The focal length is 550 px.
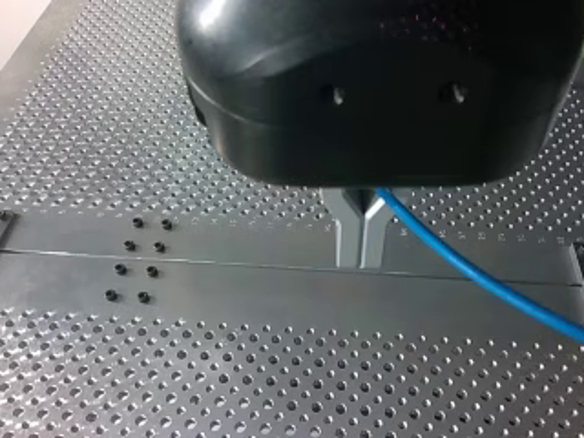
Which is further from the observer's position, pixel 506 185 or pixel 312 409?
pixel 506 185

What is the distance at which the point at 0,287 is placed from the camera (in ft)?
1.759

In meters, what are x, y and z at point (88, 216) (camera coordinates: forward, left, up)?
(0.595, 0.213, 0.003)

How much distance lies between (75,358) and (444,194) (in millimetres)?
403

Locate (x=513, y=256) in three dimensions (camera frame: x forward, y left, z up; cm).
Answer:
(54.7, -22.2, -3.7)

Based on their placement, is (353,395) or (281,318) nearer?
(353,395)

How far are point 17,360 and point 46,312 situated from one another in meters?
0.049

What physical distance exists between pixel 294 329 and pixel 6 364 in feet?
0.814

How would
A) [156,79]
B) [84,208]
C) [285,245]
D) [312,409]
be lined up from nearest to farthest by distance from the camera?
[312,409] → [285,245] → [84,208] → [156,79]

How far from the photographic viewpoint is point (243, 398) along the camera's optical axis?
0.457 meters

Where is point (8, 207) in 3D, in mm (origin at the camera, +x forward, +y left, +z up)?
(605, 300, 12)

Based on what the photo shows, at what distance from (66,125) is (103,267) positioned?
235 millimetres

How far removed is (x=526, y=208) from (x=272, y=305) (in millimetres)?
294

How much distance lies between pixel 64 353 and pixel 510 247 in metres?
0.433

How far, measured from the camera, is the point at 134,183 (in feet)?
2.052

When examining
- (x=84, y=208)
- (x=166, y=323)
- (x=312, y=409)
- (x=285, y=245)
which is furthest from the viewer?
(x=84, y=208)

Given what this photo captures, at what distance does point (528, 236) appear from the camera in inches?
22.21

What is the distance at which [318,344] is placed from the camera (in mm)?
488

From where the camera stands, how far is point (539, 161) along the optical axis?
0.637m

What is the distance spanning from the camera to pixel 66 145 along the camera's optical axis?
669mm

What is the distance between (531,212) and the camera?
1.917ft

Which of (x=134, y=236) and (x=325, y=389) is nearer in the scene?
(x=325, y=389)

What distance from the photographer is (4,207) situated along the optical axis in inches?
23.82
